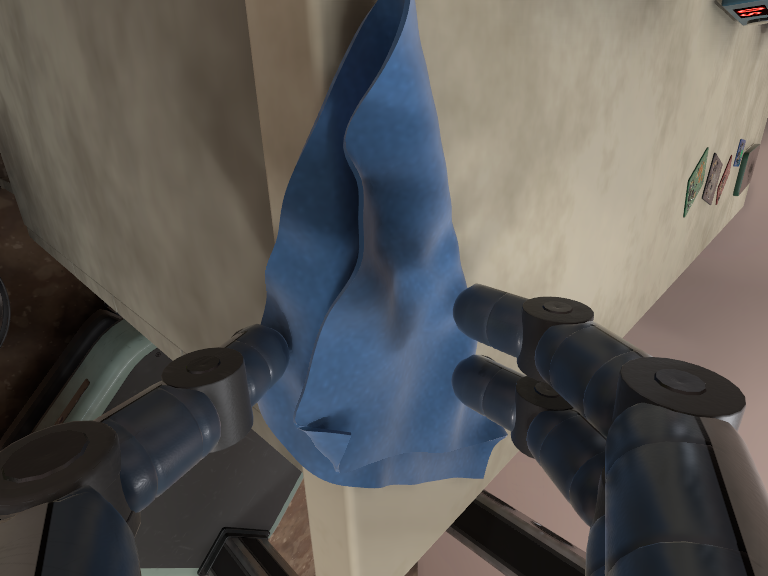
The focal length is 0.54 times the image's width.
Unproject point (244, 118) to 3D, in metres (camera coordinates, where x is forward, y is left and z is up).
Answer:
(0.144, 0.047, 0.057)

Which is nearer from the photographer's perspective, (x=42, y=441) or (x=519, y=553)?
(x=42, y=441)

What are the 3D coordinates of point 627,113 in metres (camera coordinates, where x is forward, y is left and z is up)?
(0.258, -0.147, 0.105)

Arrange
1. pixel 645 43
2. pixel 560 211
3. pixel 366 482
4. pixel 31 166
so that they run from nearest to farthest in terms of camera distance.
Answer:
pixel 366 482
pixel 560 211
pixel 645 43
pixel 31 166

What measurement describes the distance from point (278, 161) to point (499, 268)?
0.107 m

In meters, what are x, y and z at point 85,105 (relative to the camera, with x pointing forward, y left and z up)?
(0.265, 0.185, 0.113)

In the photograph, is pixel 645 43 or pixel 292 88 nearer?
pixel 292 88

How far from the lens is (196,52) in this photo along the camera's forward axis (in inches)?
6.07

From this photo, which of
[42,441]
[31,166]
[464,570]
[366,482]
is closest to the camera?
[42,441]

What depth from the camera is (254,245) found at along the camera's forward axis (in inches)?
6.46

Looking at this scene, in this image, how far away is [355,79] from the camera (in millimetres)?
106

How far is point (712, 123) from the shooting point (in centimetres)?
45.6

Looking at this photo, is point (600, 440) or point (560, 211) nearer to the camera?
point (600, 440)

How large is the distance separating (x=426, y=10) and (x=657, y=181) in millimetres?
309

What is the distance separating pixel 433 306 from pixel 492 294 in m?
0.037

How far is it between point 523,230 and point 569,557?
1.952 feet

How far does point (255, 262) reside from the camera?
0.167 metres

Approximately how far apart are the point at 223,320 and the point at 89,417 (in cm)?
63.8

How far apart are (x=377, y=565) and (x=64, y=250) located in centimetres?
47.5

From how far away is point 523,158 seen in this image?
179 mm

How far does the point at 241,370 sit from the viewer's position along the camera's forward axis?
4.01 inches

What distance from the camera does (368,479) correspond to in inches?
5.76

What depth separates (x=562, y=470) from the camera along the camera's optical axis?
0.304 feet
